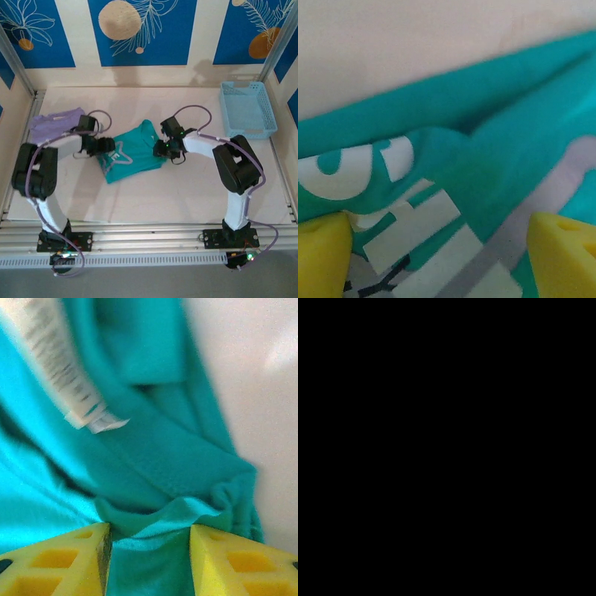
How far should the fingers shift up or down, in the wrist frame, to be in line with the printed cloth near (418, 231)?
2 millimetres down
Quick one: lateral offset from the jaws to the printed cloth near (418, 231)?
6 millimetres to the left
